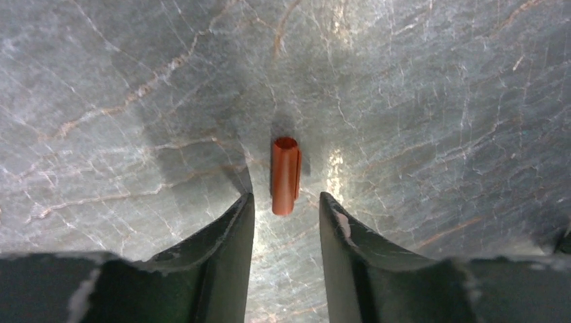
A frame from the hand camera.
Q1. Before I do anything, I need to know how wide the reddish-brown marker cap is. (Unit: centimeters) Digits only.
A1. 1.3

